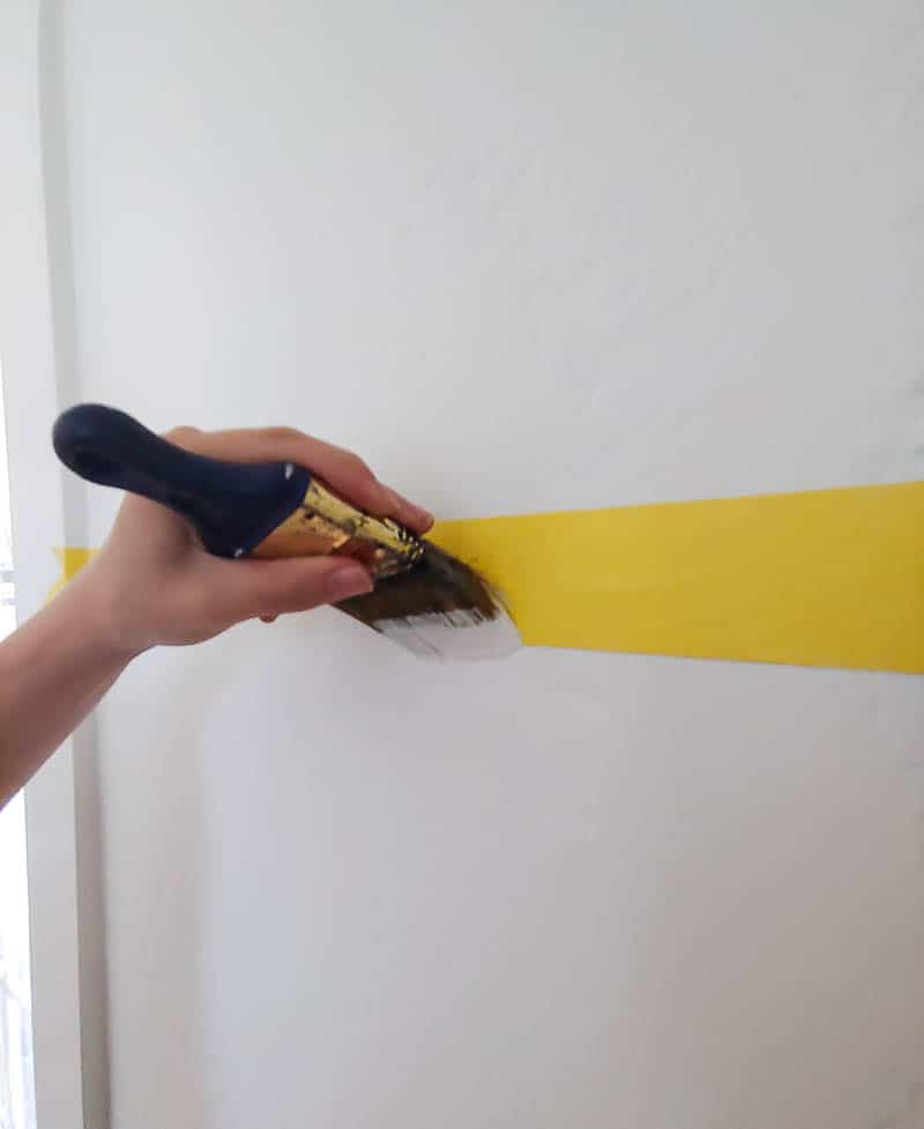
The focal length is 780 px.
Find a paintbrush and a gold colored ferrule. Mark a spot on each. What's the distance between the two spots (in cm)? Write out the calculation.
Paintbrush: at (295, 529), depth ≈ 31.7 cm
Gold colored ferrule: at (342, 535), depth ≈ 33.5 cm
Offset across the image ≈ 1.7 cm
Depth offset = 33.5 - 31.7 = 1.8 cm
Total distance = √(offset across the image² + depth offset²) = √(1.7² + 1.8²) = 2.5 cm
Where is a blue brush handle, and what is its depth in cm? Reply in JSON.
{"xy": [181, 477], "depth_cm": 27.2}
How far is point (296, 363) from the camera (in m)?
0.481
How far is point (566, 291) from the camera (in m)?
0.375
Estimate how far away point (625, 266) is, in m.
0.358
